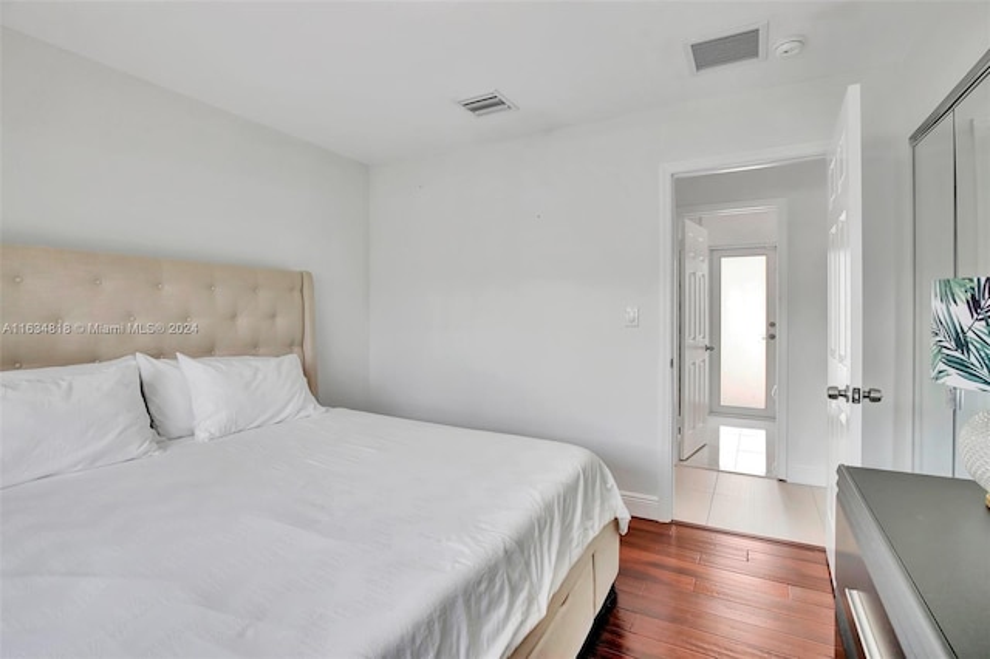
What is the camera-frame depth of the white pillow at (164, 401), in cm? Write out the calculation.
Edges: (159, 358), (174, 439)
True span parallel to the image plane ≈ 36.9 cm
Span in the image = sqrt((174 - 159)^2 + (439 - 358)^2) = 82 px
Focal length ≈ 470 px
Distance = focal length * true span / span in the image = 470 * 36.9 / 82 = 211.5 cm
